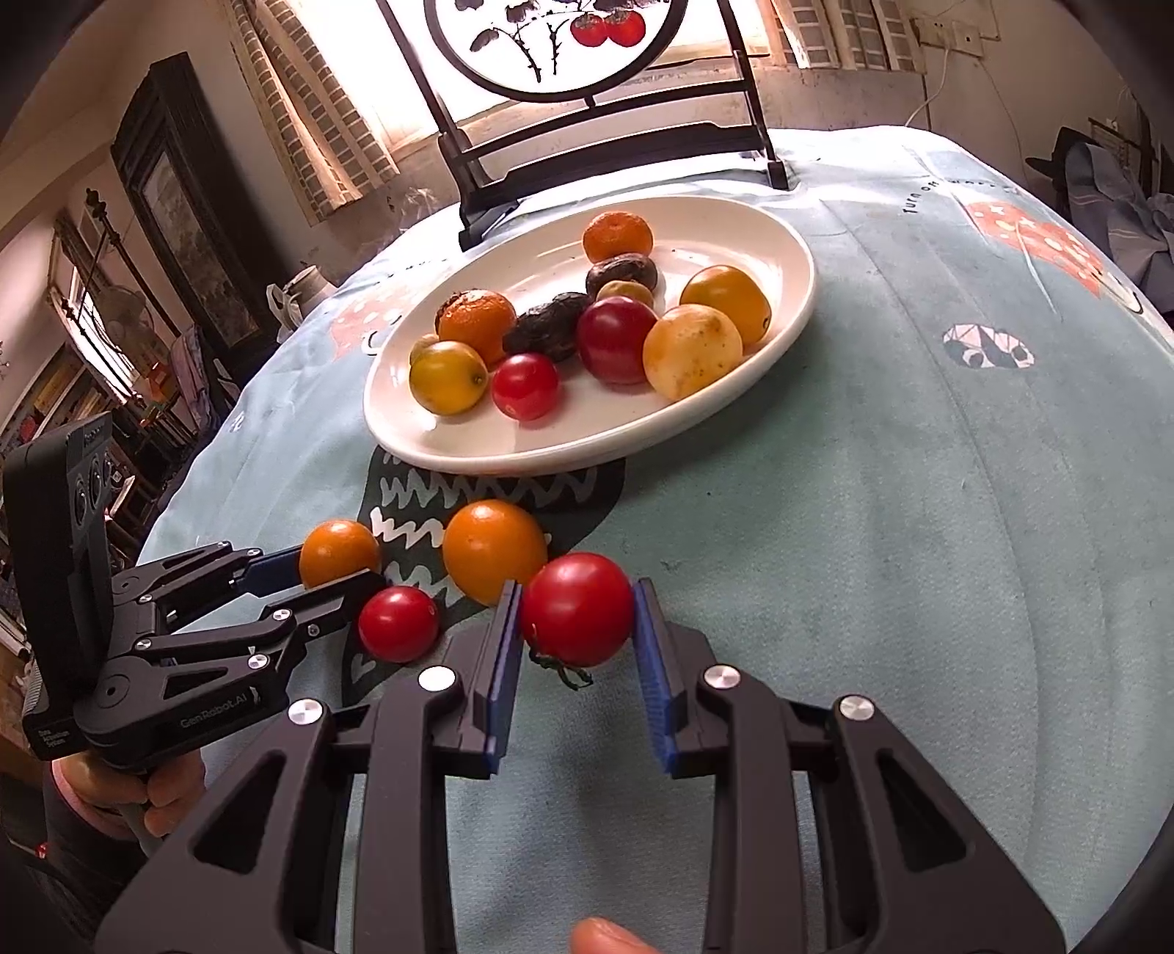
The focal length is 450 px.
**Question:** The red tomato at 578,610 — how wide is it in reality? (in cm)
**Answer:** 3.3 centimetres.

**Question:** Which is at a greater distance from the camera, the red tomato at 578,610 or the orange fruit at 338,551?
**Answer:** The orange fruit.

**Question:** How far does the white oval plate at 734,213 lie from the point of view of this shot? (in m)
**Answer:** 0.235 metres.

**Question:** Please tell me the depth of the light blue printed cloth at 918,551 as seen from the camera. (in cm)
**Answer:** 10.8 centimetres.

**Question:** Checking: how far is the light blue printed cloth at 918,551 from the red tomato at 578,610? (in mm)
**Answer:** 104 millimetres.

